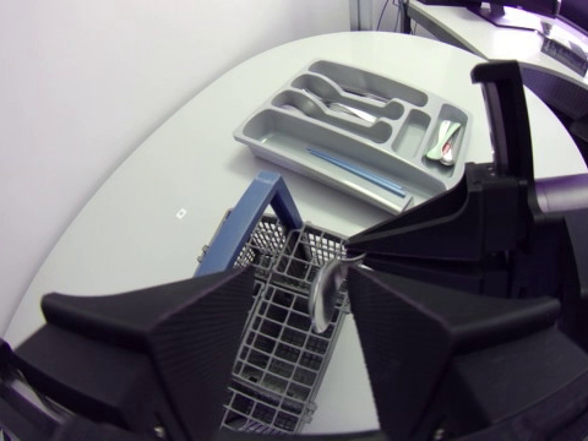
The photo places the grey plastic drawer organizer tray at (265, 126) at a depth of 48.4cm.
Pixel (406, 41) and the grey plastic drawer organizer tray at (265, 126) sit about 54.6cm from each other.
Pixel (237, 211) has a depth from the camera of 17.4cm.
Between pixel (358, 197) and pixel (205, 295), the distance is 36.3cm.
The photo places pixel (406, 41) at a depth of 64.4cm.
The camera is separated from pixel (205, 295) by 6.5cm.
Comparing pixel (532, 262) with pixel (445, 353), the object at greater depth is pixel (532, 262).
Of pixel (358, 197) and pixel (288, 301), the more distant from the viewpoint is pixel (358, 197).
